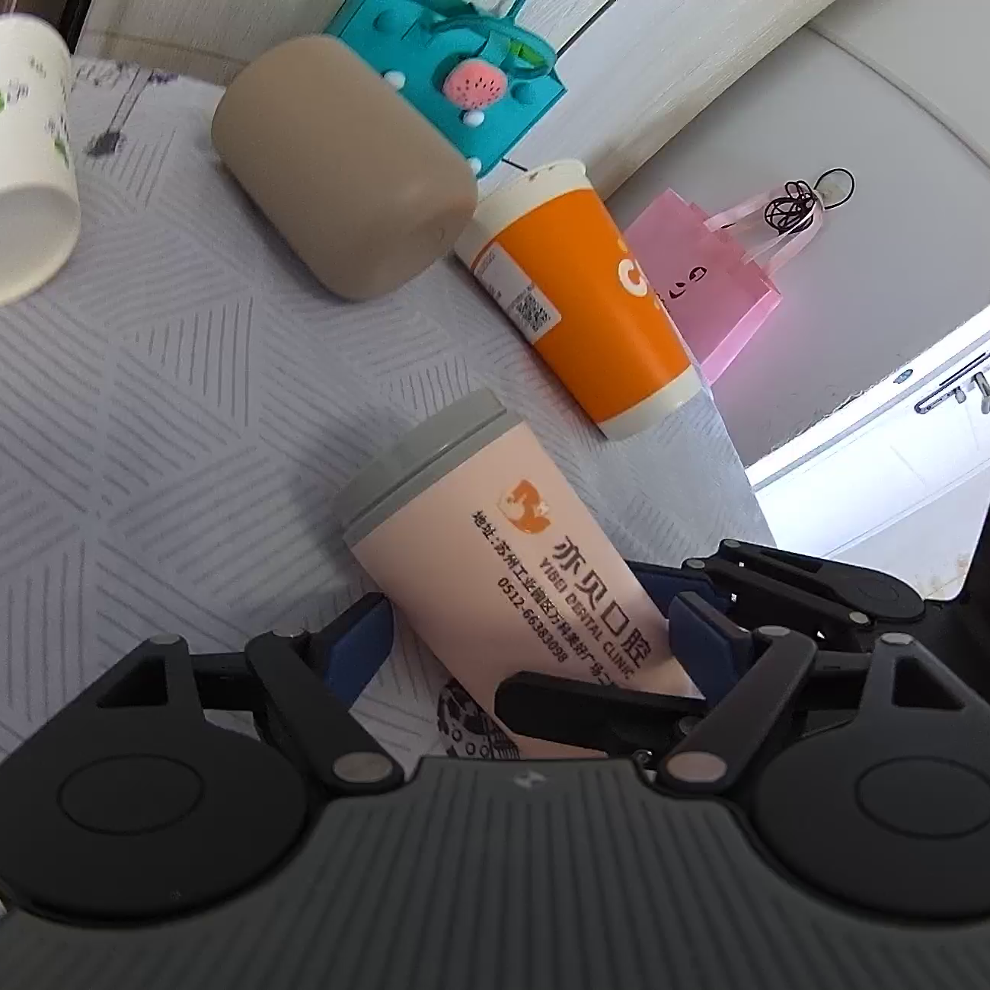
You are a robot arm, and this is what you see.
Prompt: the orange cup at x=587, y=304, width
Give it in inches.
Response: I'd put it at 2.7 in.

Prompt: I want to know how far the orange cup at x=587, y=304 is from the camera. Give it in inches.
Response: The orange cup at x=587, y=304 sits about 10.3 in away.

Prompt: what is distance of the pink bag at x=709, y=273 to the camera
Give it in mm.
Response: It's 869 mm away.

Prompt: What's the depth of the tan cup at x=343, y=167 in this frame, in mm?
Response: It's 174 mm away.

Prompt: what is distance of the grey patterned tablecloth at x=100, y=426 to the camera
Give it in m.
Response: 0.129 m, roughly.

